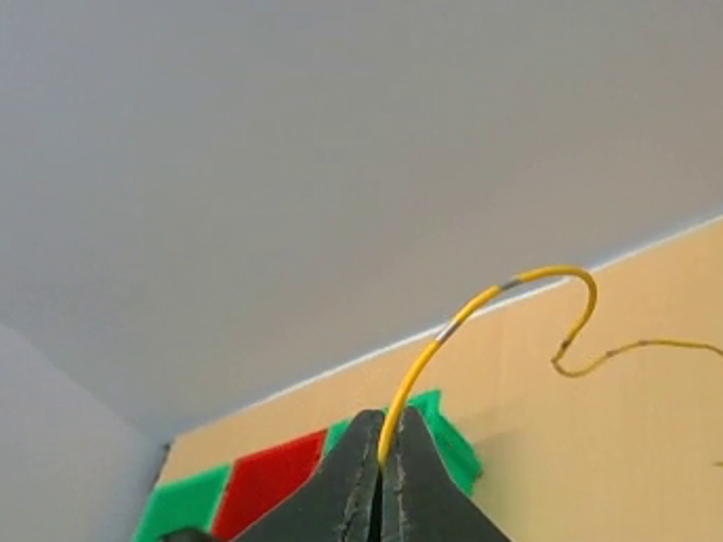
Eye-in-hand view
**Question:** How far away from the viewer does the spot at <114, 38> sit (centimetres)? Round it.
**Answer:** 75 centimetres

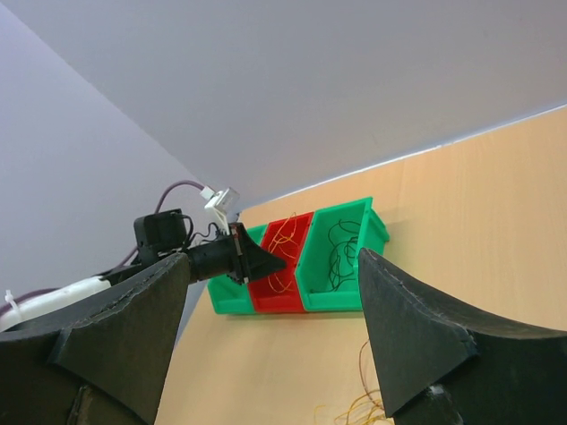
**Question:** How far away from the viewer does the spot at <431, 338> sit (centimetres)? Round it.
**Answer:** 8 centimetres

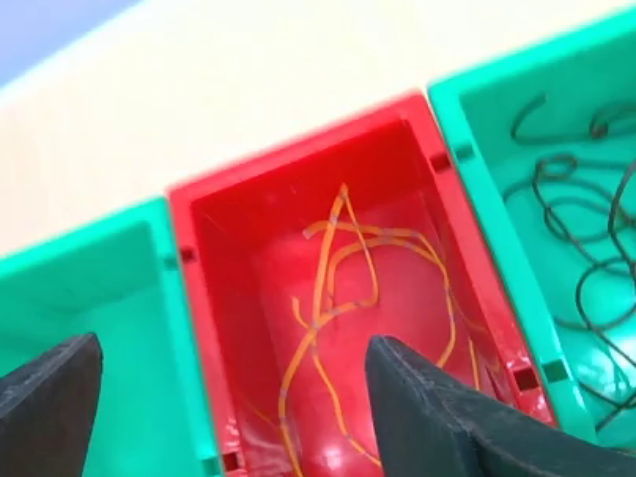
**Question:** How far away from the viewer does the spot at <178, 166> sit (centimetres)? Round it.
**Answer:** 39 centimetres

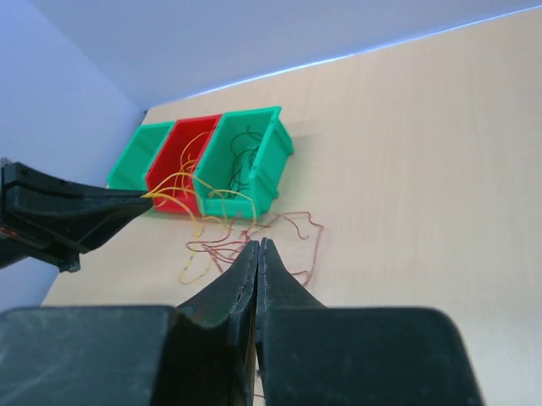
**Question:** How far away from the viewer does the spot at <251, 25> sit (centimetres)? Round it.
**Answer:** 66 centimetres

